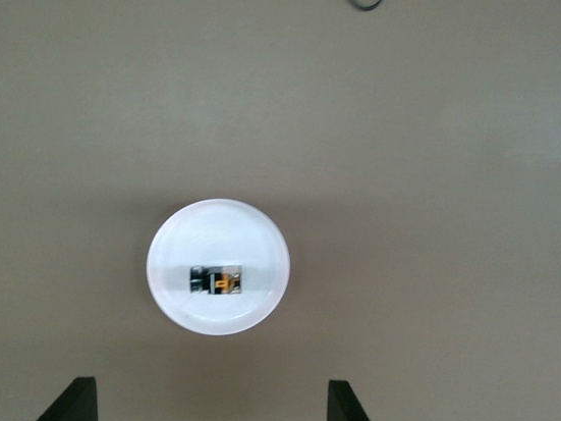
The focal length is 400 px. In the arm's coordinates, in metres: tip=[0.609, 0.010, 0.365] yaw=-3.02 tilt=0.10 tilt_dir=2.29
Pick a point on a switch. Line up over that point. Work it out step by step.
Switch: pixel (217, 280)
Where the gripper would land: (214, 236)
Error right in the picture ≈ 0.003 m
Error up in the picture ≈ -0.052 m
Picture right, in the arm's axes = (cos(yaw), sin(yaw)) = (cos(-3.02), sin(-3.02)) = (-0.993, -0.121)
Picture up, in the arm's axes = (-sin(yaw), cos(yaw)) = (0.121, -0.993)
Move = error right * picture right + error up * picture up = 0.003 * (-0.993, -0.121) + (-0.052) * (0.121, -0.993) = (-0.009, 0.051) m
Target = tip + move = (0.609, 0.010) + (-0.009, 0.051) = (0.600, 0.061) m
Length of the move = sqrt((-0.009)^2 + 0.051^2) = 0.052 m
Lined up to begin with (within 0.02 m)? 0.052 >= 0.02, so no
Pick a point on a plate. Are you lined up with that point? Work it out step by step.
Plate: pixel (220, 227)
Where the gripper would land: (214, 236)
Error right in the picture ≈ 0.008 m
Error up in the picture ≈ 0.011 m
Picture right, in the arm's axes = (cos(yaw), sin(yaw)) = (cos(-3.02), sin(-3.02)) = (-0.993, -0.121)
Picture up, in the arm's axes = (-sin(yaw), cos(yaw)) = (0.121, -0.993)
Move = error right * picture right + error up * picture up = 0.008 * (-0.993, -0.121) + 0.011 * (0.121, -0.993) = (-0.007, -0.012) m
Target = tip + move = (0.609, 0.010) + (-0.007, -0.012) = (0.602, -0.002) m
Length of the move = sqrt((-0.007)^2 + (-0.012)^2) = 0.014 m
Lined up (within 0.02 m)? 0.014 < 0.02, so yes
